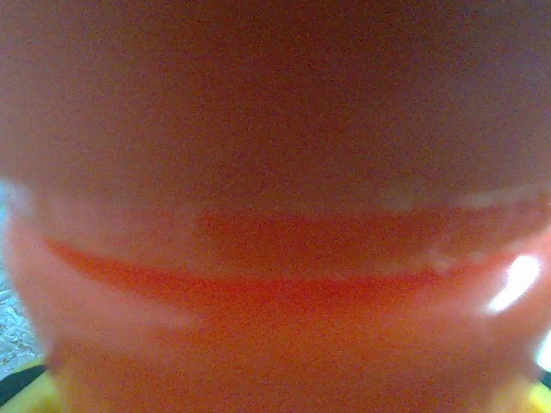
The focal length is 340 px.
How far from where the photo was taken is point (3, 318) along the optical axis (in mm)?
329
